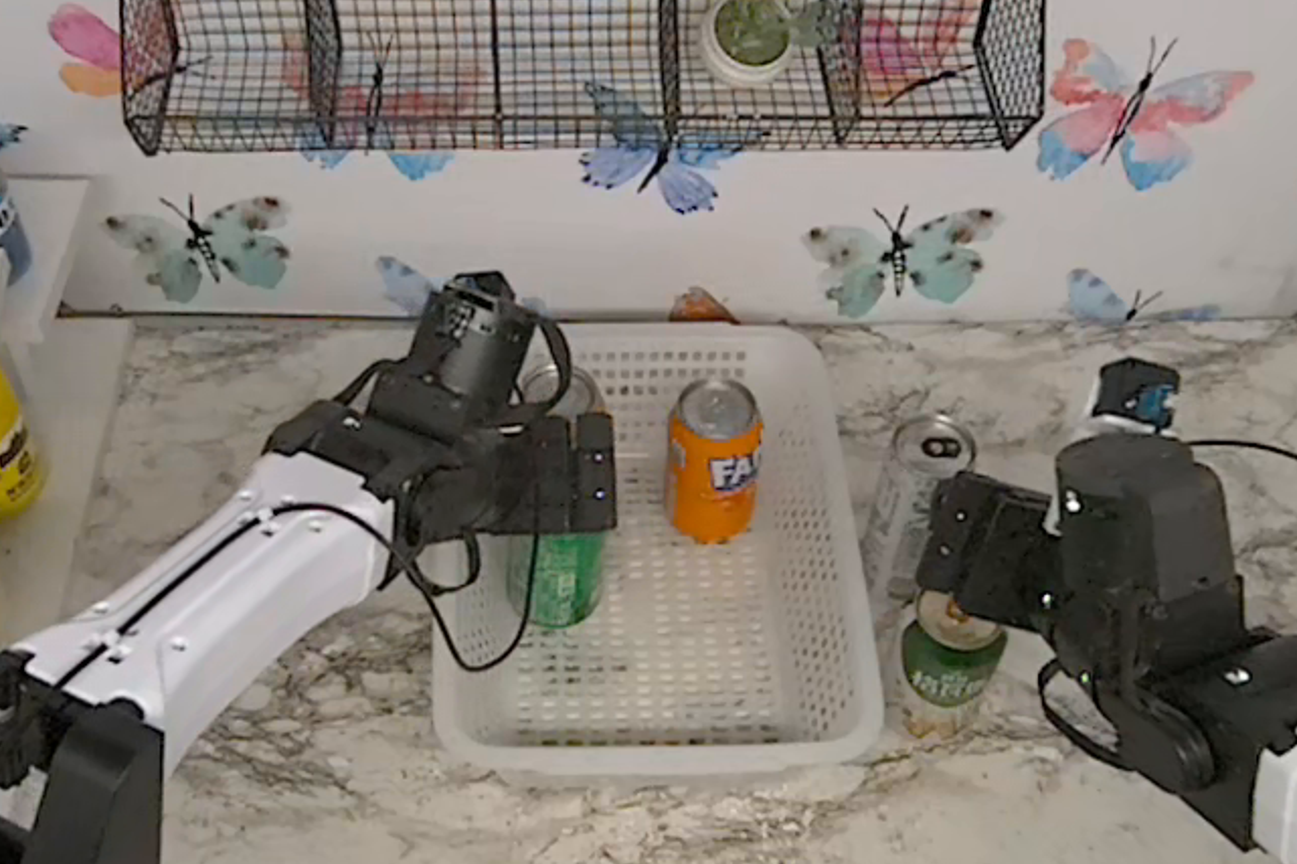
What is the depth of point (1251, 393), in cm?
118.7
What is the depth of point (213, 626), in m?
0.567
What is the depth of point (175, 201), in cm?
118.1
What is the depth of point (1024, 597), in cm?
75.4
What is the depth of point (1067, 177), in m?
1.155
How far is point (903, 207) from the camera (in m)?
1.179
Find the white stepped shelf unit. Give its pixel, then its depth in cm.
(33, 320), 102.1 cm
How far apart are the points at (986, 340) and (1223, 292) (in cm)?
19.5
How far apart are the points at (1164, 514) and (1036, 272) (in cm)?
62.9
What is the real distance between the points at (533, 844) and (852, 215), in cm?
54.8
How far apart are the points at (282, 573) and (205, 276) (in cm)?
68.8
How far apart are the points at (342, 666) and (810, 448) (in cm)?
34.8
